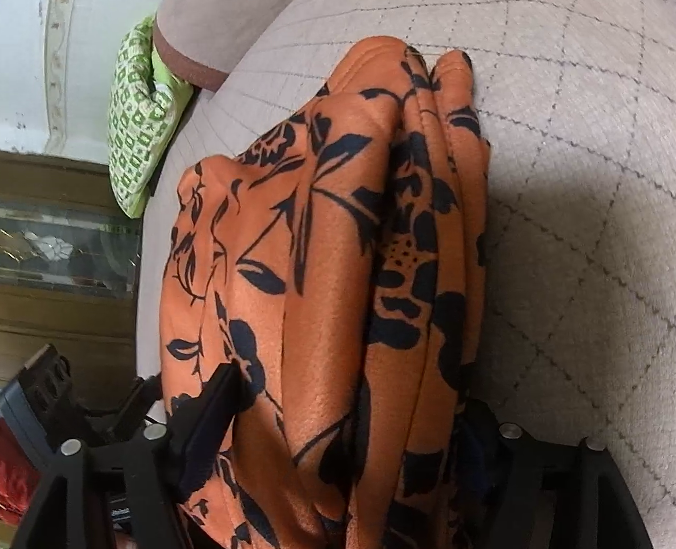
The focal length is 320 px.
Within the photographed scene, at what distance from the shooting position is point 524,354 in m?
0.09

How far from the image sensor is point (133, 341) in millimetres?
1120

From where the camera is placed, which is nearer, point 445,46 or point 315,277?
point 315,277

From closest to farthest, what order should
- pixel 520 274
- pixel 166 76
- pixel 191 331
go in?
pixel 520 274
pixel 191 331
pixel 166 76

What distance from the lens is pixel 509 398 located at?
9.2 centimetres

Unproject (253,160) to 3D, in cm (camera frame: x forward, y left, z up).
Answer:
(14.0, 4.0, 5.4)

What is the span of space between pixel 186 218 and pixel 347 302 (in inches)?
7.52

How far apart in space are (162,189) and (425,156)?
766mm

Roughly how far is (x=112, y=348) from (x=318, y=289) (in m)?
1.37

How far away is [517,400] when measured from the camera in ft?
0.29

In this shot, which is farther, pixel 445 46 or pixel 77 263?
pixel 77 263

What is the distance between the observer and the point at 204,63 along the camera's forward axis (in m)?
0.47

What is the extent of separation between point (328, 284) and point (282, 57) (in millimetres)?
315

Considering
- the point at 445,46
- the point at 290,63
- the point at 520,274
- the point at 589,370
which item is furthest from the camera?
the point at 290,63

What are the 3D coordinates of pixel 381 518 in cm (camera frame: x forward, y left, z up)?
(6.8, -1.2, -6.7)

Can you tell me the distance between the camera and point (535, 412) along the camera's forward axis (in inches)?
3.27

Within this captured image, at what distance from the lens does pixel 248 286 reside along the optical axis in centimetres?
9.4

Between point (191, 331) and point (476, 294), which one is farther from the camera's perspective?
point (191, 331)

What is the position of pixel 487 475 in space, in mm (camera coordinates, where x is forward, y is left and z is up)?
(61, -38, -50)

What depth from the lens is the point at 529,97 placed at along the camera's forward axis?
9.4 centimetres

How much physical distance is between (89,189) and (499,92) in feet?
5.03

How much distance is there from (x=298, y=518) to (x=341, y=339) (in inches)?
2.26

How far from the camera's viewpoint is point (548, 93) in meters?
0.09
